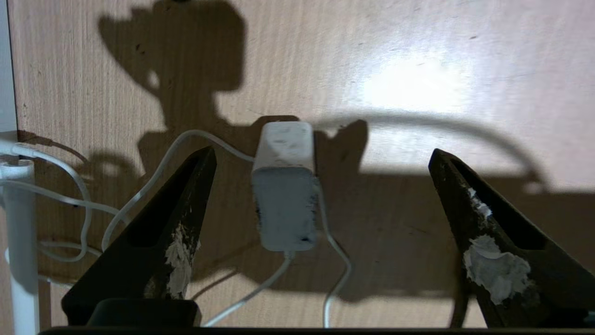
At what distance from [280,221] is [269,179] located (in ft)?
0.079

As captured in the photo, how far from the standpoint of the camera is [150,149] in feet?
0.650

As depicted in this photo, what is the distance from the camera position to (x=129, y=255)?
0.072m

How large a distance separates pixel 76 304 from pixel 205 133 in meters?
0.133

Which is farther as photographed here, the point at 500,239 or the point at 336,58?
the point at 336,58

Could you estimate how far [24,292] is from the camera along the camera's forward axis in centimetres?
22.1

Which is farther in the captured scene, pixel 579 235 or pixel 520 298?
pixel 579 235

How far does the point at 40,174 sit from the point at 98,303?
0.198m

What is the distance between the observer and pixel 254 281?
220 millimetres

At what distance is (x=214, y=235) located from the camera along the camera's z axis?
0.211 metres

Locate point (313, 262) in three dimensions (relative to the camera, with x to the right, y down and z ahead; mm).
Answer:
(11, 63, 213)

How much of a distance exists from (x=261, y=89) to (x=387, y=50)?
0.253 feet

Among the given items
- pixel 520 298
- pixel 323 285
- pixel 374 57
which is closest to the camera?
pixel 520 298

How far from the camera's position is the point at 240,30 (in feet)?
0.574

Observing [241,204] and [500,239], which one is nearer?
[500,239]

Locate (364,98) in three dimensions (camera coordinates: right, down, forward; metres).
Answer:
(0.040, -0.044, 0.182)

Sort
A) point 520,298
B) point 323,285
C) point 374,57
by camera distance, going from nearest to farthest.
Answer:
point 520,298
point 374,57
point 323,285

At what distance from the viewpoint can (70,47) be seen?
185 mm

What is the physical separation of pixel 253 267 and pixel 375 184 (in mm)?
104

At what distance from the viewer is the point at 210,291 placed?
0.224 metres

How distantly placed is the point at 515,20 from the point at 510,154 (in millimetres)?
77

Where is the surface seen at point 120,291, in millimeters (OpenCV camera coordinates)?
(-38, 25, 64)

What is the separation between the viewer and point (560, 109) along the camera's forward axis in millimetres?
178
